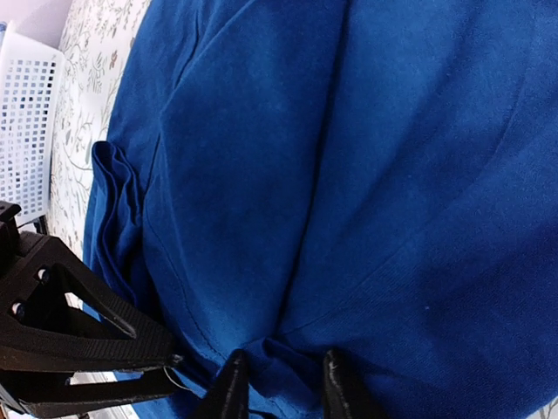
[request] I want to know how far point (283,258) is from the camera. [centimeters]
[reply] 8.8 centimeters
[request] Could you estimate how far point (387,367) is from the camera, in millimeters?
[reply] 70 millimeters
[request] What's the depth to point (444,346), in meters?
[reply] 0.061 meters
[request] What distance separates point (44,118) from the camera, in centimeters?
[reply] 34.1 centimeters
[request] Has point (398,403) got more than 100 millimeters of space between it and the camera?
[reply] No
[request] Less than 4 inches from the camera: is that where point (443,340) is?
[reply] Yes
